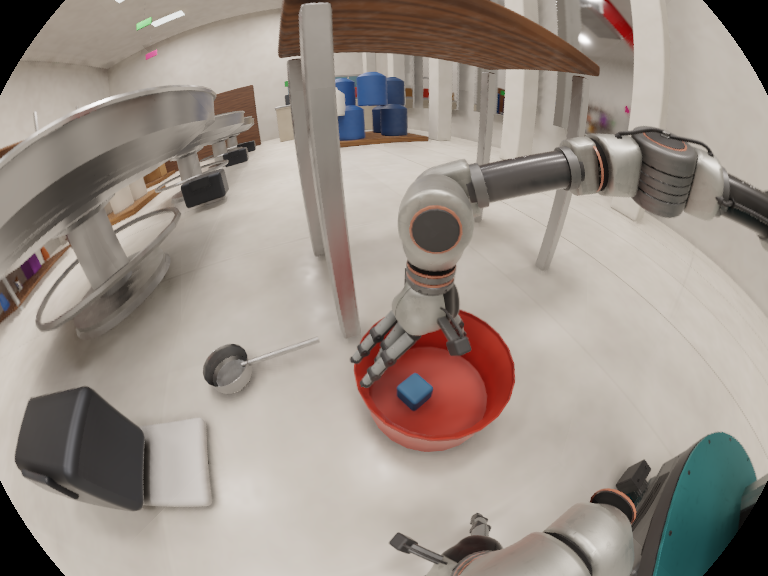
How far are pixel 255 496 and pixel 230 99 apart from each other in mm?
7851

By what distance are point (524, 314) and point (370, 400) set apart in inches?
22.40

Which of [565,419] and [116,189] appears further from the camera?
[116,189]

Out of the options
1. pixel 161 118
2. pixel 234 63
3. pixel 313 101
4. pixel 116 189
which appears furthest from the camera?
pixel 234 63

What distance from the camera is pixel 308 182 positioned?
0.83m

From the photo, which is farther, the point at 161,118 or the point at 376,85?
the point at 376,85

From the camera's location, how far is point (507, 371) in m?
0.45

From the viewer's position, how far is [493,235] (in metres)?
1.14

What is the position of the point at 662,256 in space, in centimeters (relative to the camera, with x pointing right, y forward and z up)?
(193.4, 103.5, 21.9)

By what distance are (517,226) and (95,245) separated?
215.3 centimetres

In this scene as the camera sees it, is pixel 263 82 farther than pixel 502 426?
Yes

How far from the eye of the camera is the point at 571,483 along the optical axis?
33.1 centimetres

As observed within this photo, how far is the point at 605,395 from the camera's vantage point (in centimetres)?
47.3

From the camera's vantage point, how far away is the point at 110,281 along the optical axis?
1.868 feet

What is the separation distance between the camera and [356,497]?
37.4cm

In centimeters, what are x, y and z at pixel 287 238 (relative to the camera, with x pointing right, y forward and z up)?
(-46.1, 116.4, 23.6)

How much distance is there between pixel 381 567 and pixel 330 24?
905 mm

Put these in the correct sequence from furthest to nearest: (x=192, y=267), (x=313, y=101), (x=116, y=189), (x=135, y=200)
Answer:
(x=135, y=200) > (x=192, y=267) > (x=116, y=189) > (x=313, y=101)

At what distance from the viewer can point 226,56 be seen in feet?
14.81

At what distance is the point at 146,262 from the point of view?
1008 millimetres

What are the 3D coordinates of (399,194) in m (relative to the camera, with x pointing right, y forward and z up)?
(0.099, 1.581, 0.597)

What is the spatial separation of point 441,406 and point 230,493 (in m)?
0.50

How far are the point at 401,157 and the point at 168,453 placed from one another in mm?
2972
